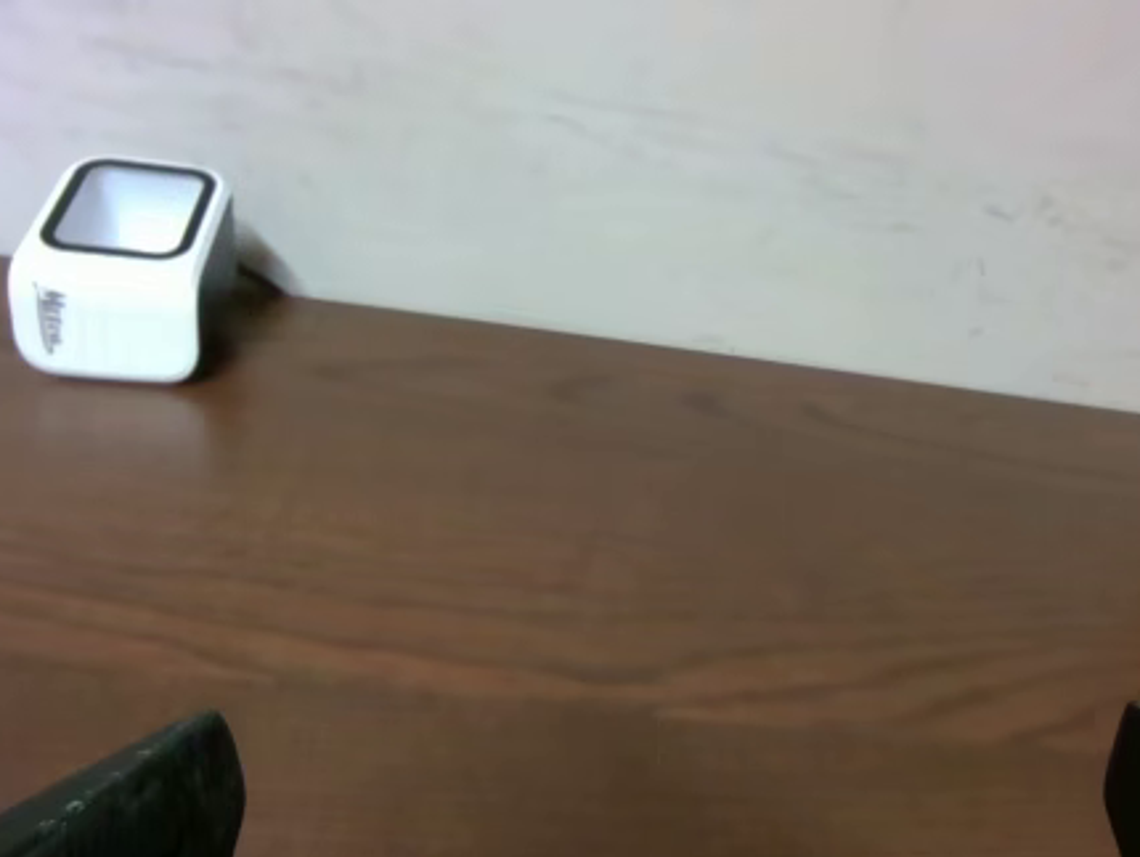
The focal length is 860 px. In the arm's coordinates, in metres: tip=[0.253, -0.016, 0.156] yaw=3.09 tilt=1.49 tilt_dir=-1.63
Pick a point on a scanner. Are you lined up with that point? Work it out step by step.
Scanner: pixel (117, 274)
Spot straight below the gripper: below the image
Offset right in the image ≈ -0.261 m
Offset up in the image ≈ 0.344 m
Image right, in the arm's axes = (cos(yaw), sin(yaw)) = (cos(3.09), sin(3.09)) = (-0.999, 0.052)
Image up, in the arm's axes = (-sin(yaw), cos(yaw)) = (-0.052, -0.999)
Move = offset right × image right + offset up × image up = -0.261 × (-0.999, 0.052) + 0.344 × (-0.052, -0.999) = (0.243, -0.357) m
Goal = tip + move = (0.253, -0.016) + (0.243, -0.357) = (0.496, -0.373) m
Length of the move = √(0.243² + (-0.357)²) = 0.432 m
Lined up (within 0.02 m)? 0.432 ≥ 0.02, so no
